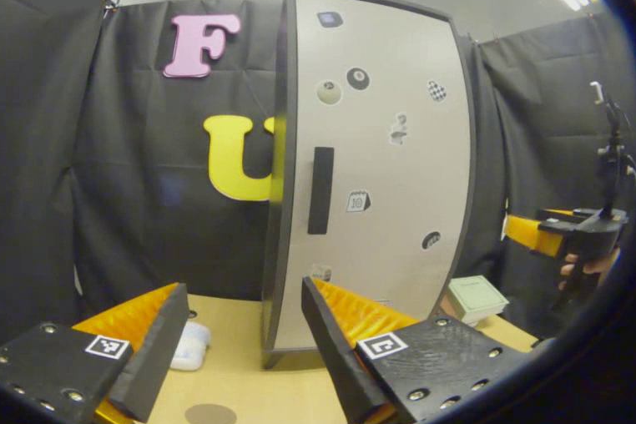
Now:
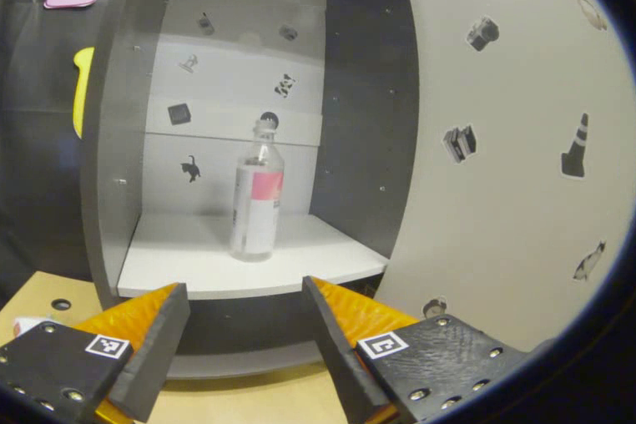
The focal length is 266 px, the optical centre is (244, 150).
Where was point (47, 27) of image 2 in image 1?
[172, 95]
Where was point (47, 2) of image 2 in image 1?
[166, 71]
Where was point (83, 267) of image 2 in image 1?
[208, 285]
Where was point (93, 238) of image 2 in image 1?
[283, 251]
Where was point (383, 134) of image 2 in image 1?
hidden
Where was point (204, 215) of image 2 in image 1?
hidden
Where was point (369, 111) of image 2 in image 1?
hidden
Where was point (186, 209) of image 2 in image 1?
hidden
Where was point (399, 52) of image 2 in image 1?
hidden
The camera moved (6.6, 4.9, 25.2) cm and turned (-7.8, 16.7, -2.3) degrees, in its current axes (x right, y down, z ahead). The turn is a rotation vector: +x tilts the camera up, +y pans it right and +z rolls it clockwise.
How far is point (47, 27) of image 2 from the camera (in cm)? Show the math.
Match in image 1: (172, 95)
Lens distortion: too large to triangulate
Depth by eye ≈ 55.0 cm
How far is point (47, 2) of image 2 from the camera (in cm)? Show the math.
Match in image 1: (166, 71)
Lens distortion: too large to triangulate
Depth by eye ≈ 54.0 cm
